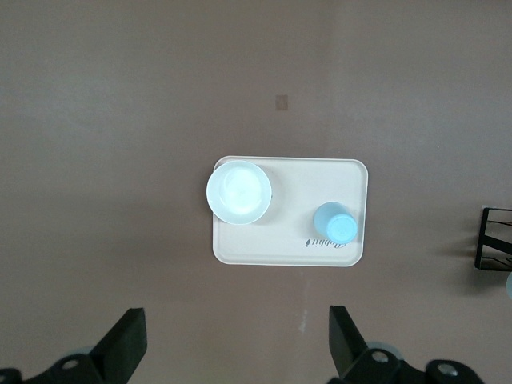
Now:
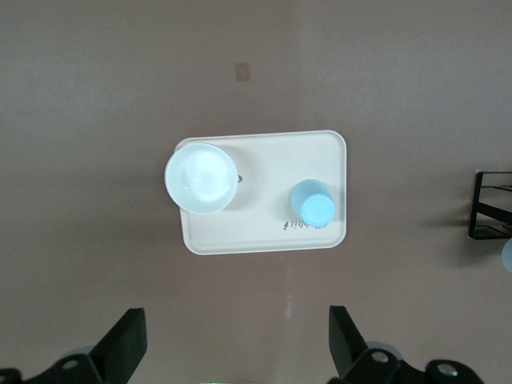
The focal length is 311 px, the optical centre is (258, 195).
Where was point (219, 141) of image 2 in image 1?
[255, 160]
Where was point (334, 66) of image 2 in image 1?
[362, 104]
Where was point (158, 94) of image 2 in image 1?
[205, 115]
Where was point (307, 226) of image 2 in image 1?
[327, 244]
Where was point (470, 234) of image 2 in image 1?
[476, 265]
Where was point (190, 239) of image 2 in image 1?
[219, 248]
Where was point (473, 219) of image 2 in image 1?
[479, 251]
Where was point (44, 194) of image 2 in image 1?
[89, 196]
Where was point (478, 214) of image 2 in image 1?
[484, 246]
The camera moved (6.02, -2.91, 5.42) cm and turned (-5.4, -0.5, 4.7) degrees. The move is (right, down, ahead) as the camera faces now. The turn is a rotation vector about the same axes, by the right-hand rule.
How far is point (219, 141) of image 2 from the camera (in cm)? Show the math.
Match in image 1: (255, 160)
Lens distortion: small
Corrected for the turn = (255, 160) rotated by (5.4, 0.5, -4.7) degrees = (254, 130)
Shift in x = 254 - 219 = 35 px
Pixels from centre = 254 - 258 = -4 px
Depth = (focal length * move right - pixels from centre * move ahead) / shift = (311 * 6.02 - (-4) * 5.42) / 35 = (1872.22 - (-21.68)) / 35 = 1893.9 / 35 = 54.1 cm
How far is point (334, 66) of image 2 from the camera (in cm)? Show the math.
Match in image 1: (362, 104)
Lens distortion: small
Corrected for the turn = (362, 104) rotated by (5.4, 0.5, -4.7) degrees = (359, 62)
Shift in x = 359 - 334 = 25 px
Pixels from centre = 359 - 258 = 101 px
Depth = (focal length * move right - pixels from centre * move ahead) / shift = (311 * 6.02 - 101 * 5.42) / 25 = (1872.22 - 547.42) / 25 = 1324.8 / 25 = 53.0 cm
